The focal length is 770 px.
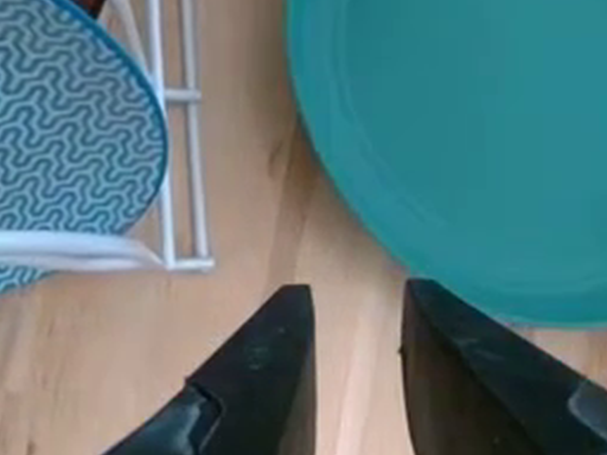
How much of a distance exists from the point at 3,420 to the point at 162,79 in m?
0.152

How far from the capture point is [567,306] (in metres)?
0.350

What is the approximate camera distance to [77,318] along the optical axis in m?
0.310

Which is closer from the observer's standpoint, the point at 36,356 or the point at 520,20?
the point at 36,356

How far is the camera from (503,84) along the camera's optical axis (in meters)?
0.364

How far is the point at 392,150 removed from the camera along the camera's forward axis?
1.132 ft

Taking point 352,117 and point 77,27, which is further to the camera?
point 352,117

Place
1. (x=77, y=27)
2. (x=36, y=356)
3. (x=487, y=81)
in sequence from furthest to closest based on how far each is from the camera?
1. (x=487, y=81)
2. (x=36, y=356)
3. (x=77, y=27)

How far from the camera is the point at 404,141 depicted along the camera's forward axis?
34.8 cm

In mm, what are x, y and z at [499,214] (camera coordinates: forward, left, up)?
(359, -90, 6)

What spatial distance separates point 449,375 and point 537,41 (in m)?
0.318

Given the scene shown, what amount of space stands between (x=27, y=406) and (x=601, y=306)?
248 mm

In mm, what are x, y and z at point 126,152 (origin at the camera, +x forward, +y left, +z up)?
(176, 41, 17)

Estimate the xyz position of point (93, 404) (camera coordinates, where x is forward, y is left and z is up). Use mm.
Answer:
(310, 84, -71)

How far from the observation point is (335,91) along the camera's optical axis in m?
0.336

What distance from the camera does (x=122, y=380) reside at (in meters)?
0.313

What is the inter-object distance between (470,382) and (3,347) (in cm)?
26.3

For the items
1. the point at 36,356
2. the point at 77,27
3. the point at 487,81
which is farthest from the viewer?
the point at 487,81

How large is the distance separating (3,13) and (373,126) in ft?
0.717

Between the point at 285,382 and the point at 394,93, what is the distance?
28.3cm

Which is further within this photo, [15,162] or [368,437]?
[368,437]

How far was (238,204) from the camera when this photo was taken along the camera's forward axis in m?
0.332

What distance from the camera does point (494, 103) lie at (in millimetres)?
362
